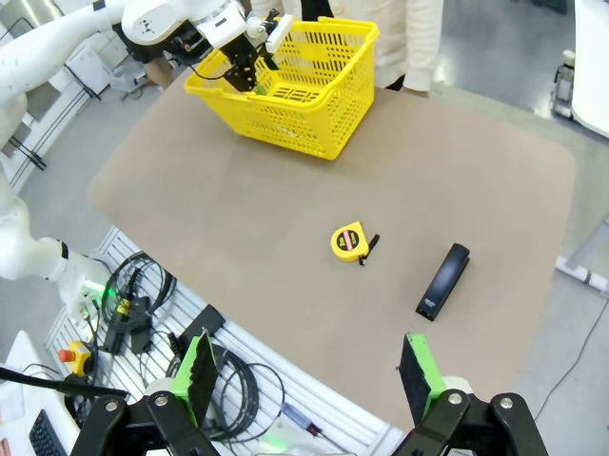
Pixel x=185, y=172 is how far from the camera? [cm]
90.1
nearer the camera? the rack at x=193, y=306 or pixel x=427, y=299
pixel x=427, y=299
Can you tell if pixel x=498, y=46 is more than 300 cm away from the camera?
no
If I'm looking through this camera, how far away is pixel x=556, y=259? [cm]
43.1
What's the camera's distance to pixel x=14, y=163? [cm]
289.5
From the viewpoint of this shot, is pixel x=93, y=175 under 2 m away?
no
